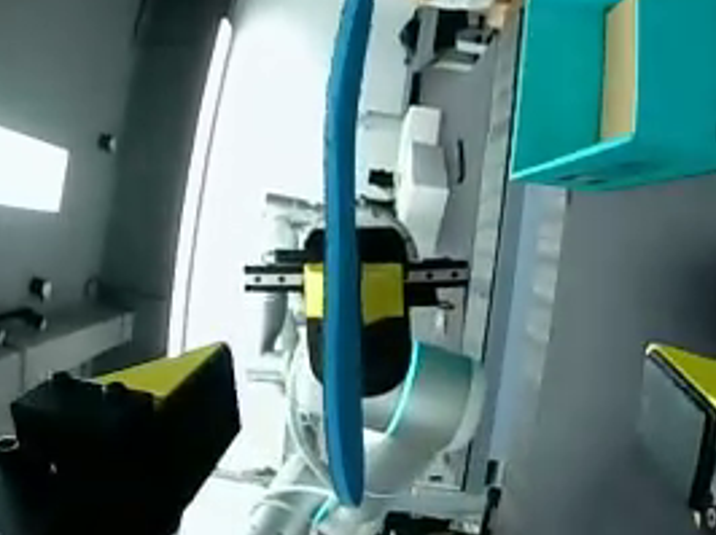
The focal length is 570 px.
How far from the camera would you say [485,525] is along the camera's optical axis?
202.7cm

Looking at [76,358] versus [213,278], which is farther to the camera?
[213,278]

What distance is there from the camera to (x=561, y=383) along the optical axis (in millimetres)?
861

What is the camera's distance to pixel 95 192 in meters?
4.642

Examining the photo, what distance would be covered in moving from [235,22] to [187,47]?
50.8 centimetres

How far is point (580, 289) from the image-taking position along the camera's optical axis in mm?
823

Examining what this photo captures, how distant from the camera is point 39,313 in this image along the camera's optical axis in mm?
3605

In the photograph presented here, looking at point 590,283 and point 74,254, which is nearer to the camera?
point 590,283

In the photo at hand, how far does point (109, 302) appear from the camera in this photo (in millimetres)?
4972

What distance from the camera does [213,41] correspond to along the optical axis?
478.1 cm

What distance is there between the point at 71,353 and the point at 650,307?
13.327 ft

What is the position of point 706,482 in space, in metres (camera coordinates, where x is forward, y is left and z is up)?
(0.080, -0.057, -0.041)

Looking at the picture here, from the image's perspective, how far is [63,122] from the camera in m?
3.846

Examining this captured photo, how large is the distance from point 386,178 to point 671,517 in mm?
3673

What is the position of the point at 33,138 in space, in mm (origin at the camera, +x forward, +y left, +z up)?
(2048, 1373, 456)

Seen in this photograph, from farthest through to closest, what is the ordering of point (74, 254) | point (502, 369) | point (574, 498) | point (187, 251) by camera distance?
point (187, 251), point (74, 254), point (502, 369), point (574, 498)

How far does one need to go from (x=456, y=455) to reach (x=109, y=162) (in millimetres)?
4397

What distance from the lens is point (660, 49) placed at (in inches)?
16.32

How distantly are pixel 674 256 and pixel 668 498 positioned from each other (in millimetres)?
277

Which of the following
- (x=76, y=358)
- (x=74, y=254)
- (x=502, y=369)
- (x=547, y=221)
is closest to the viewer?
(x=547, y=221)

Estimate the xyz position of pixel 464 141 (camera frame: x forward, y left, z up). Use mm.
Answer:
(1892, -366, 434)

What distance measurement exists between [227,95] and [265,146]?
1.959 ft

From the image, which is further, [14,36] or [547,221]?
[14,36]
